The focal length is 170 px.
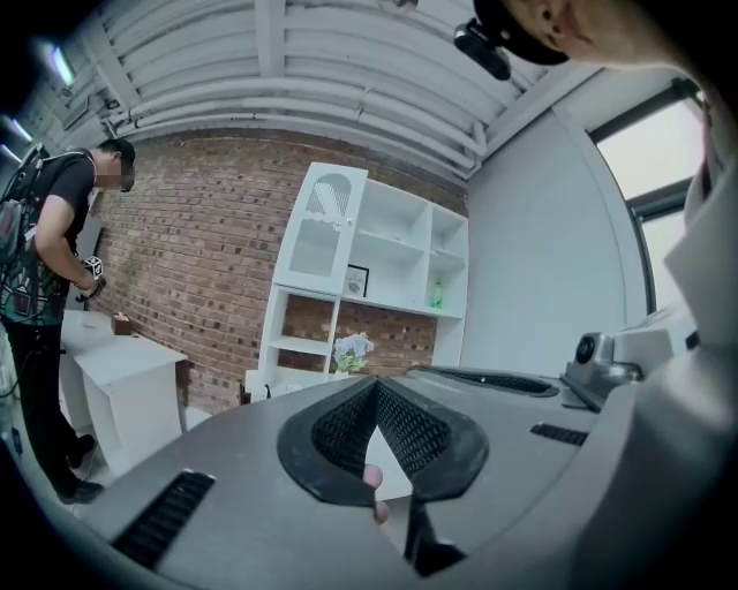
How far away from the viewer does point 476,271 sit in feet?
4.180

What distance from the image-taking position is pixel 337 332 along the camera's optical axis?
3.298 feet

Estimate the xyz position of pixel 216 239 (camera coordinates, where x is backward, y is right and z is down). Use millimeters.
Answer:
(-850, -980, -331)

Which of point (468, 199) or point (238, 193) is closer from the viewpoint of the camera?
point (238, 193)

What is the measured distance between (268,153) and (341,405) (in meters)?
1.608

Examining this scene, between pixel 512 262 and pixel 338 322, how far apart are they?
1210 mm

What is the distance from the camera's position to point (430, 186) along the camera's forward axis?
4.367 feet

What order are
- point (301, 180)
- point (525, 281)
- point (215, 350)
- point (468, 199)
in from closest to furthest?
1. point (215, 350)
2. point (525, 281)
3. point (301, 180)
4. point (468, 199)

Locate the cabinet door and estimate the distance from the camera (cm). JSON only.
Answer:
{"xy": [318, 229], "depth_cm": 72.9}

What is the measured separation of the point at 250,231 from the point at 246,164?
0.577 metres

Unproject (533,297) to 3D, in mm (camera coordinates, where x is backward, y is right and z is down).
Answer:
(-822, 959, 37)

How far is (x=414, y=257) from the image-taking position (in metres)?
0.963

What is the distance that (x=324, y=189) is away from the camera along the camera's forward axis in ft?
2.461

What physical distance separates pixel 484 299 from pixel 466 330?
0.955 feet

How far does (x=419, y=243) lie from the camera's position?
3.132ft

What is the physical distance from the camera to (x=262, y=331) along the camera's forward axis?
88.8 centimetres

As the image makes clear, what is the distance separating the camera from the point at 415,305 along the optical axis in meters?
0.851

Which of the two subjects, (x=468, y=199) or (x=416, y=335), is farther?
(x=468, y=199)
